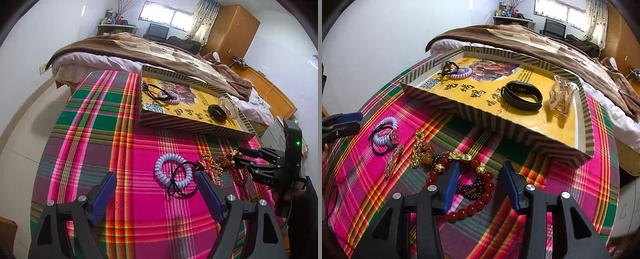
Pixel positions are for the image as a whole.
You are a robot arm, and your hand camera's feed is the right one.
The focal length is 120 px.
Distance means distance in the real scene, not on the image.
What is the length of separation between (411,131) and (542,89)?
24.2 cm

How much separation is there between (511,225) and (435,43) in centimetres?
91.4

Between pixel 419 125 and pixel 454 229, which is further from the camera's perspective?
pixel 419 125

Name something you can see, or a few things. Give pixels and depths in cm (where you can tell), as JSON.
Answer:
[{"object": "gold chain", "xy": [417, 149]}, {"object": "pale blue coil hair tie", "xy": [386, 131]}, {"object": "rhinestone clip", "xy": [393, 159], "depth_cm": 12.6}, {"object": "black wristband", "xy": [522, 95]}, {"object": "purple coil hair tie", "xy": [460, 72]}, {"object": "red bead bracelet", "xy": [481, 191]}]

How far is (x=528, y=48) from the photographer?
0.538m

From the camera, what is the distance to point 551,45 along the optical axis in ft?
2.236

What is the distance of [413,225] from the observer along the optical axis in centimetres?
8.6

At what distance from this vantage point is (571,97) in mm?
137

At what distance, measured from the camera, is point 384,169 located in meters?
0.121

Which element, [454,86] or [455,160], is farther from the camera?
[454,86]

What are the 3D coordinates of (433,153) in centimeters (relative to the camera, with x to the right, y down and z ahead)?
(-5.5, 2.2, 13.3)

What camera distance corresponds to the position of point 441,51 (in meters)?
0.624

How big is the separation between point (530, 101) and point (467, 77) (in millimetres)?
131

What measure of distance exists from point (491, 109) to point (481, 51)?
0.755 ft

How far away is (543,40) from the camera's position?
2.255 ft

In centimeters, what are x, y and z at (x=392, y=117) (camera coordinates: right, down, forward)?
(-14.7, -2.6, 16.6)

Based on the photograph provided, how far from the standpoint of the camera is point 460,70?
8.84 inches

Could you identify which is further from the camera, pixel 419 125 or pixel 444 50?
pixel 444 50
